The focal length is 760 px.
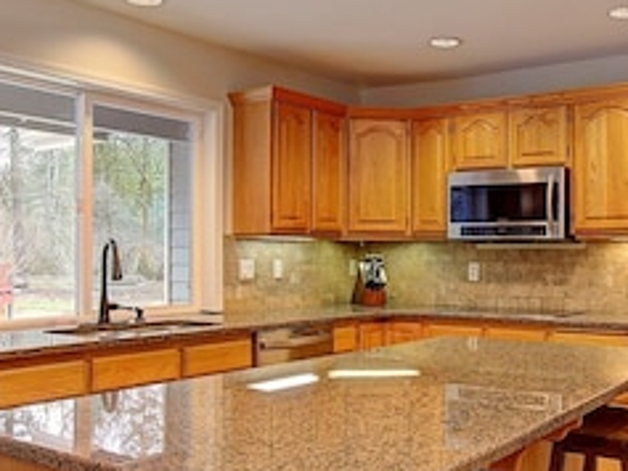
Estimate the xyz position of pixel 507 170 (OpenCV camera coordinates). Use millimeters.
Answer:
(1223, -404, 4657)

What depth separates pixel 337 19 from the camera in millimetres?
4058

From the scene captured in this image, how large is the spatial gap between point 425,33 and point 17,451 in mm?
3368

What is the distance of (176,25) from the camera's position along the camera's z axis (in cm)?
422

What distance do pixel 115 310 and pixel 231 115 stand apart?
4.63 feet

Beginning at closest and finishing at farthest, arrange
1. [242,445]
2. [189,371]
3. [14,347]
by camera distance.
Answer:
1. [242,445]
2. [14,347]
3. [189,371]

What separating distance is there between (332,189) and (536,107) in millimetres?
1408

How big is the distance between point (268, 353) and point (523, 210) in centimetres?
178

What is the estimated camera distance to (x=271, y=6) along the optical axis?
3.85 m

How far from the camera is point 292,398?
1904 mm

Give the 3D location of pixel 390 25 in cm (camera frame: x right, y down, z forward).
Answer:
(43, -114, 411)

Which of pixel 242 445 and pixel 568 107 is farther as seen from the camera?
pixel 568 107

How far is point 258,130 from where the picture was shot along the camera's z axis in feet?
15.2

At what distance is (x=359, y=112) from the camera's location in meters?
5.14

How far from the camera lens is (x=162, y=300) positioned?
14.7 ft

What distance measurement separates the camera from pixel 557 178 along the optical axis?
4.41 meters

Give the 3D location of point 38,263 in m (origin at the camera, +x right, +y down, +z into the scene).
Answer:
(-1.31, 0.14, 3.87)

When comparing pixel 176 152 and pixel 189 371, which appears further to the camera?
pixel 176 152

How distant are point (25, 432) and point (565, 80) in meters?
4.14

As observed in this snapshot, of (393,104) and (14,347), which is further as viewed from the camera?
(393,104)

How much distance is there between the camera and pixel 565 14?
3782 mm

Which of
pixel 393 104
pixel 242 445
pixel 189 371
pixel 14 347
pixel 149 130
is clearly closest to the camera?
pixel 242 445

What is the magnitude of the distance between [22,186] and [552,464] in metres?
2.83
